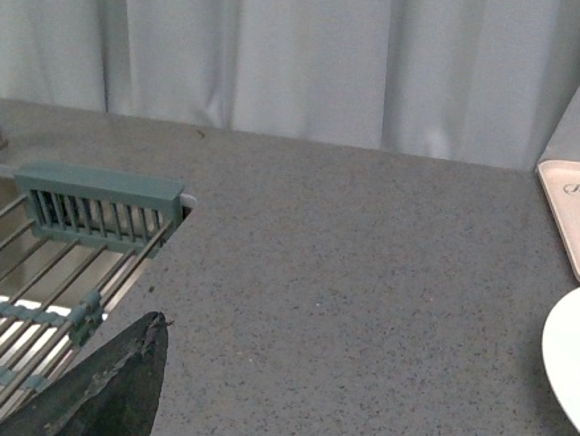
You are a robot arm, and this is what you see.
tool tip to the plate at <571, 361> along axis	20.0 centimeters.
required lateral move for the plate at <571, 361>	Right.
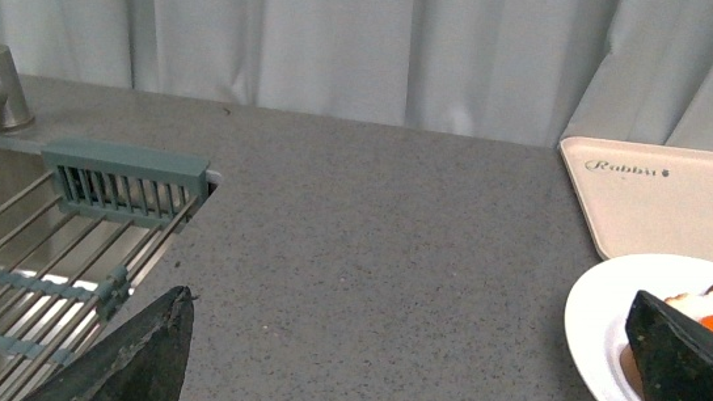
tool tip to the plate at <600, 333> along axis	20.5 centimeters.
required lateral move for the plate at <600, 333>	Right.
